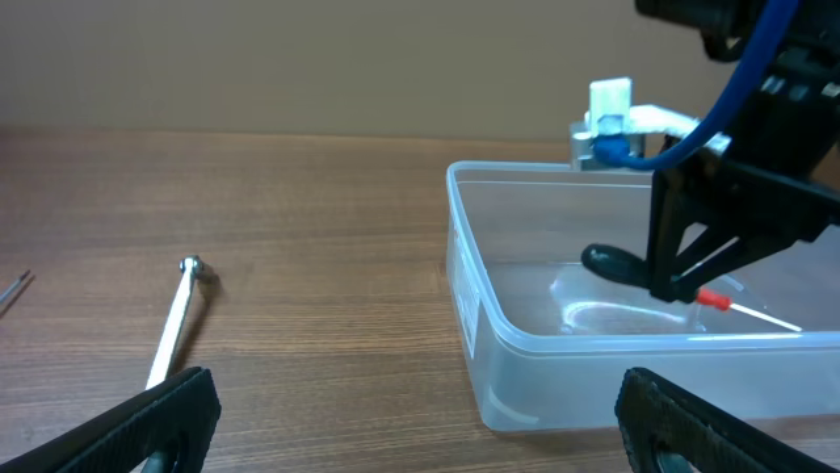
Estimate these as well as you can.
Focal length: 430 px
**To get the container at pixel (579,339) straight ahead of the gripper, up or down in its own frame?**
In the gripper's own frame, pointing straight at the container at pixel (579,339) requires the gripper to move down.

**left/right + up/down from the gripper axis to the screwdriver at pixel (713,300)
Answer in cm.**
Move the gripper 20.9 cm right and 10.1 cm down.

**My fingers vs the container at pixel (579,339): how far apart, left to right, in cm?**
Estimate: 7.5 cm right.

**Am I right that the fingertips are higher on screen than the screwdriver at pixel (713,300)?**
No.

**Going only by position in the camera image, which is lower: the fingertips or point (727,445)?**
Point (727,445) is lower in the camera image.

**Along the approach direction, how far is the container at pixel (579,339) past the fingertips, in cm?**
Still 8.8 cm.

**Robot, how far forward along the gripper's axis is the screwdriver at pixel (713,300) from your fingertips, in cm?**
About 18.1 cm.

